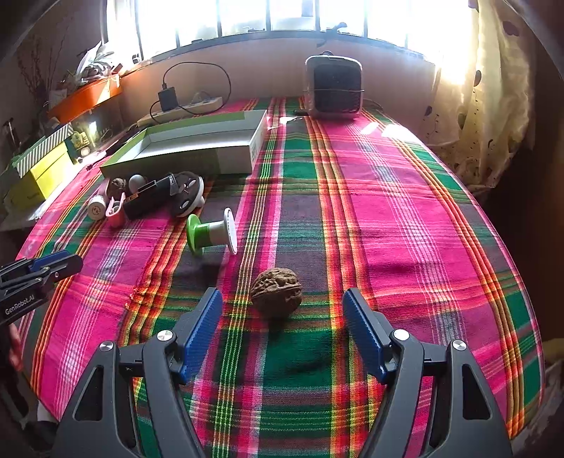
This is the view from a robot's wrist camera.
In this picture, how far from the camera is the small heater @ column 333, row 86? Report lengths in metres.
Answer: 0.317 m
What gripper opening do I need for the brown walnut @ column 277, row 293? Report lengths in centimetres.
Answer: 3.0 cm
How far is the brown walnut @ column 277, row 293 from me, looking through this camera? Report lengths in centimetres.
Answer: 11.2 cm
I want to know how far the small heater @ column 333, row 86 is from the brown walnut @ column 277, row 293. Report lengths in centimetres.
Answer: 37.7 cm
